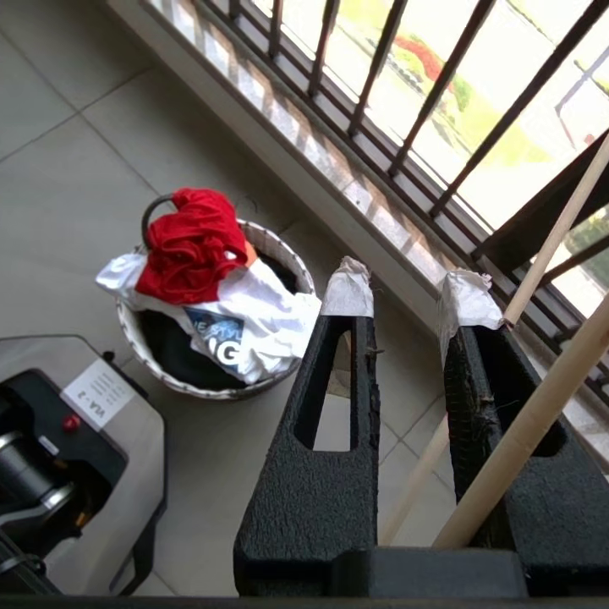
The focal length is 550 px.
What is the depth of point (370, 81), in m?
1.05
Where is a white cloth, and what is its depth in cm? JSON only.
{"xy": [250, 328], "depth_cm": 103.8}
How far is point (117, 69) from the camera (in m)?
1.51
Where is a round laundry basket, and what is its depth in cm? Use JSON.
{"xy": [269, 246], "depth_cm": 113.1}
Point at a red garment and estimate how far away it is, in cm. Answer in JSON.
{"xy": [194, 235], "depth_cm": 99.1}
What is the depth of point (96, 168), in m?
1.43
